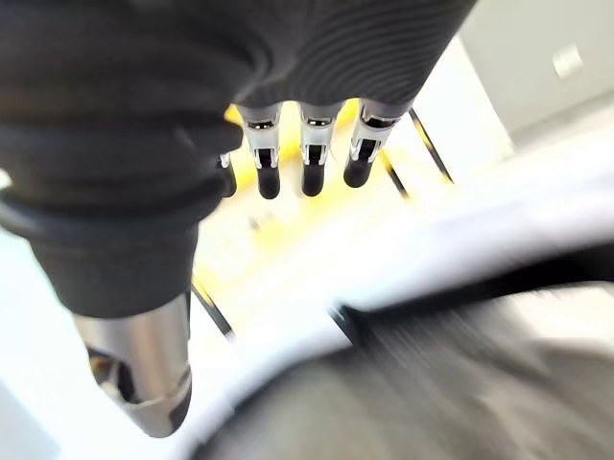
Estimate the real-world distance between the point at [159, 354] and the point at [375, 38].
3 inches
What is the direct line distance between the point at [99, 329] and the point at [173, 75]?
2 inches
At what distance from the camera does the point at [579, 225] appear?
7 inches
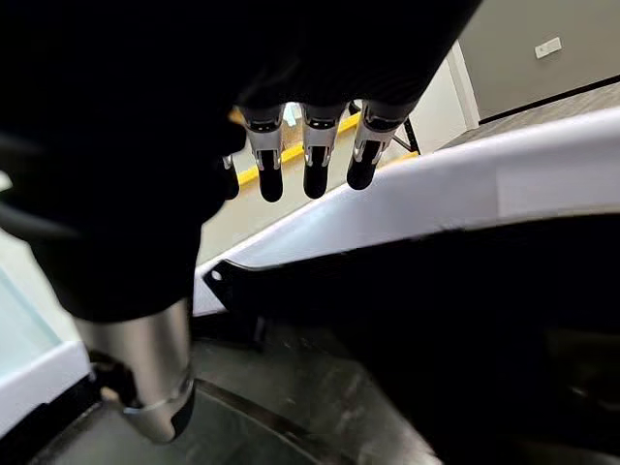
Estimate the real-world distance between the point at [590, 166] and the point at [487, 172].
2 inches
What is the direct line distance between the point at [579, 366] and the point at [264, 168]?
6 inches
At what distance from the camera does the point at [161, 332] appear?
3 inches
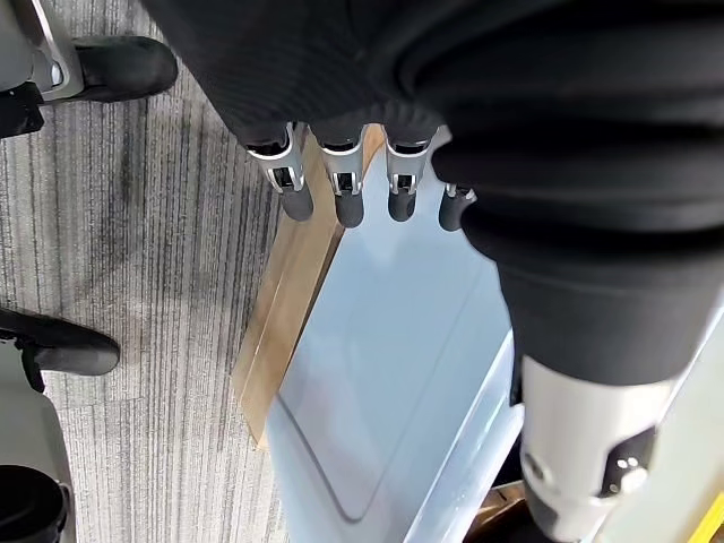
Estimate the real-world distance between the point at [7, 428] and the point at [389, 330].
12 inches
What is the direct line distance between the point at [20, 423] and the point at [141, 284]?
11 inches
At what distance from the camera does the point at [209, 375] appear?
25 inches
